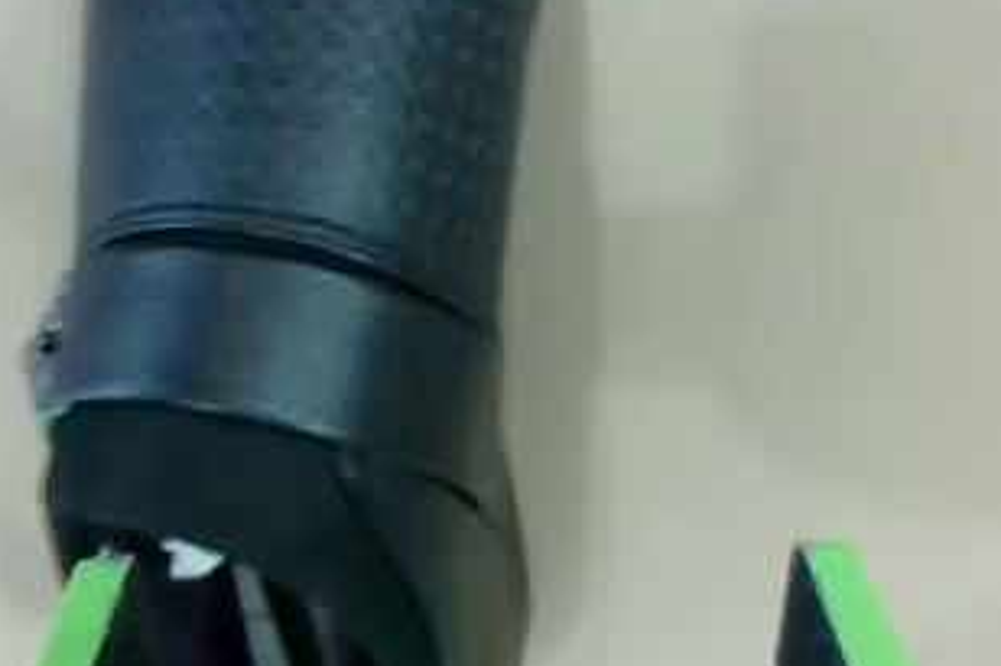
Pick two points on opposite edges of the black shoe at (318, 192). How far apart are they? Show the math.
Physical size ≈ 6.5 cm
Endpoints: (83, 187), (508, 197)
Size in the image = √((508 - 83)² + (197 - 187)²) = 425 px
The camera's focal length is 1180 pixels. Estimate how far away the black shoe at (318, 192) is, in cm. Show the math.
Depth = focal length · physical size / size in the image = 1180 · 6.5 / 425 = 18.0 cm
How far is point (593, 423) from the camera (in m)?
0.243
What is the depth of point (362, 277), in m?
0.160
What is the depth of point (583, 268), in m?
0.232
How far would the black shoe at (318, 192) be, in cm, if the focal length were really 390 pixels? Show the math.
Depth = focal length · physical size / size in the image = 390 · 6.5 / 425 = 6.0 cm
